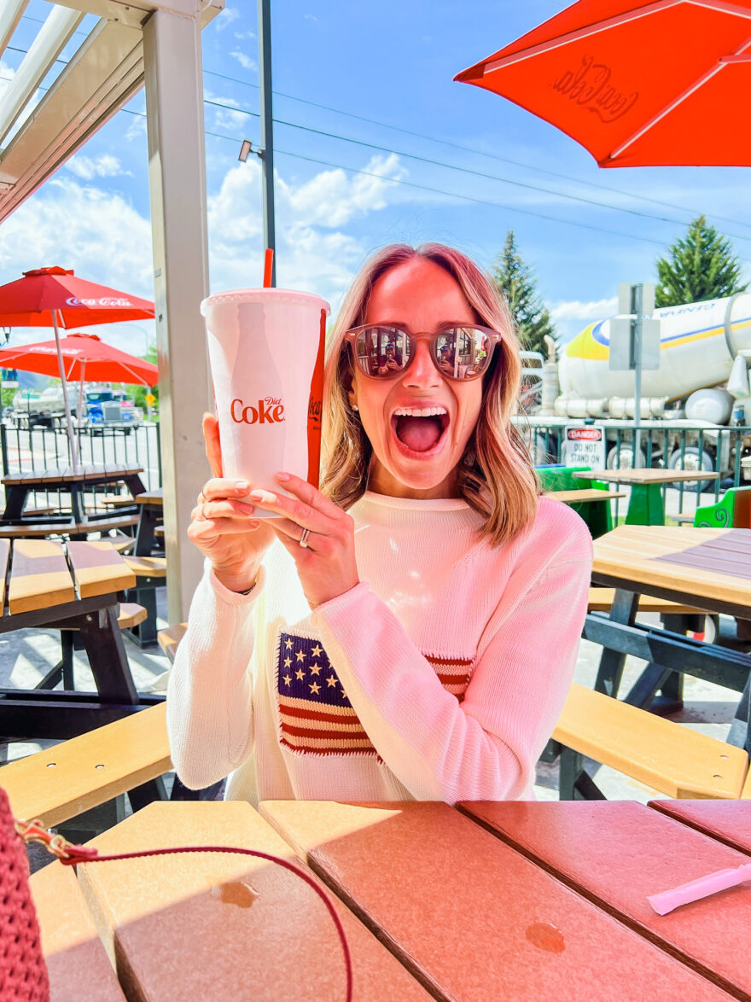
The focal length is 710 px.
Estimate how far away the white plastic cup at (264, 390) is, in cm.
82.1
